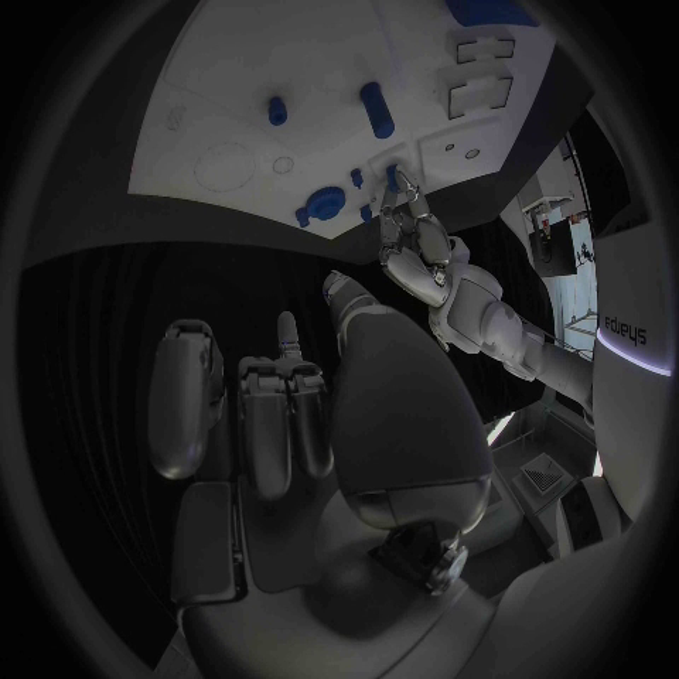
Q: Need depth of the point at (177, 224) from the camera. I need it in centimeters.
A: ~18.2 cm.
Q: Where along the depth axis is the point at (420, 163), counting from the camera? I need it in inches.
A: ~8.3 in.
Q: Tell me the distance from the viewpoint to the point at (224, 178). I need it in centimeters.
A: ~15.5 cm.
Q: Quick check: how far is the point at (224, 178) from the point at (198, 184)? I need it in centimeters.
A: ~2.8 cm.
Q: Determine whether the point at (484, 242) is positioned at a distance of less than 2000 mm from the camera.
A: Yep.
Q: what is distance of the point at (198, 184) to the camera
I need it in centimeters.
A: ~14.3 cm.
